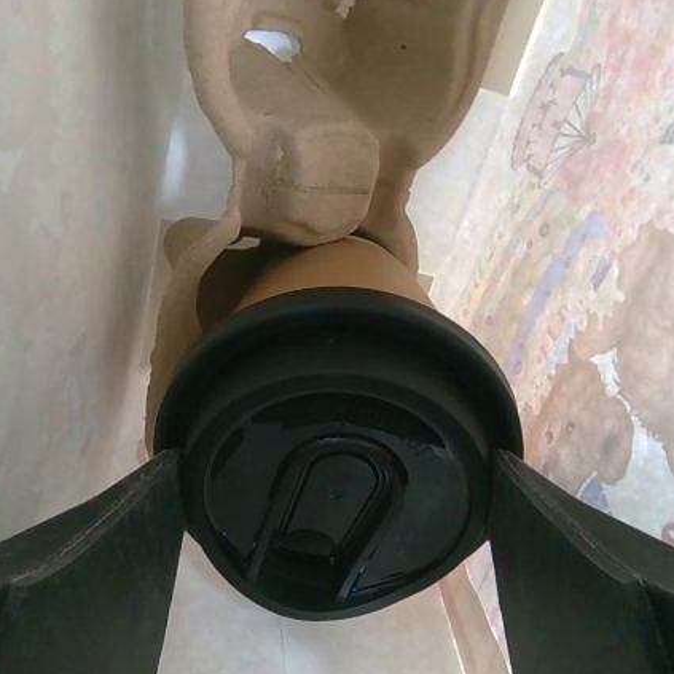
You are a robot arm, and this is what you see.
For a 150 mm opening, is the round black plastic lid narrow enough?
Yep

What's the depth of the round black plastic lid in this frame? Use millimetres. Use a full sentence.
The camera depth at the round black plastic lid is 131 mm.

